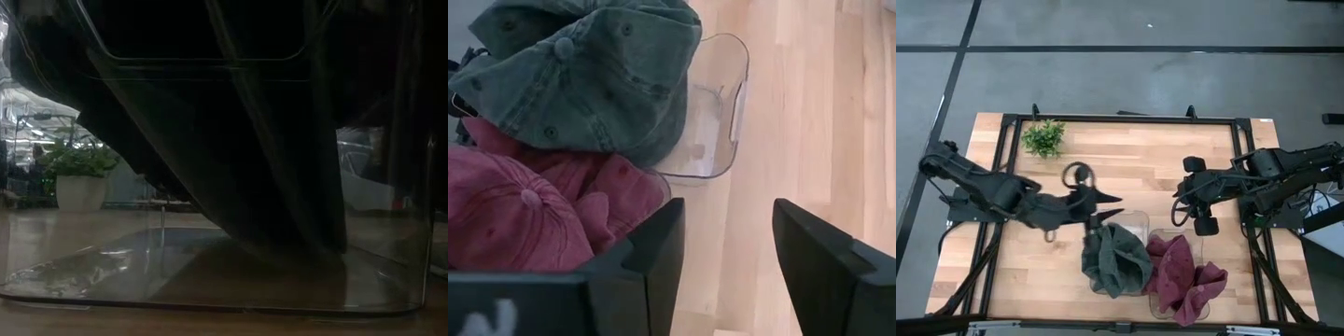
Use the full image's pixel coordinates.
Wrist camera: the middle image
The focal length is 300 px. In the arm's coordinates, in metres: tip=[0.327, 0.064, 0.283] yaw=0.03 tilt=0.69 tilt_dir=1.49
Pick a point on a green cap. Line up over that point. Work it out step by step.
Green cap: at (589, 76)
Spot straight below the gripper: (686, 255)
Error right in the picture ≈ -0.093 m
Error up in the picture ≈ 0.136 m
Picture right, in the arm's axes = (cos(yaw), sin(yaw)) = (cos(0.03), sin(0.03)) = (1.000, 0.030)
Picture up, in the arm's axes = (-sin(yaw), cos(yaw)) = (-0.030, 1.000)
Move = error right × picture right + error up × picture up = -0.093 × (1.000, 0.030) + 0.136 × (-0.030, 1.000) = (-0.097, 0.133) m
Target = tip + move = (0.327, 0.064) + (-0.097, 0.133) = (0.230, 0.197) m
Length of the move = √((-0.097)² + 0.133²) = 0.165 m
Lined up before moving (within 0.02 m)? 0.165 ≥ 0.02, so no
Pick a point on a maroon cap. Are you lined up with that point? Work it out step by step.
Maroon cap: at (505, 215)
Spot straight below the gripper: (686, 255)
Error right in the picture ≈ -0.151 m
Error up in the picture ≈ 0.023 m
Picture right, in the arm's axes = (cos(yaw), sin(yaw)) = (cos(0.03), sin(0.03)) = (1.000, 0.030)
Picture up, in the arm's axes = (-sin(yaw), cos(yaw)) = (-0.030, 1.000)
Move = error right × picture right + error up × picture up = -0.151 × (1.000, 0.030) + 0.023 × (-0.030, 1.000) = (-0.152, 0.018) m
Target = tip + move = (0.327, 0.064) + (-0.152, 0.018) = (0.175, 0.082) m
Length of the move = √((-0.152)² + 0.018²) = 0.153 m
Lined up (within 0.02 m)? 0.153 ≥ 0.02, so no
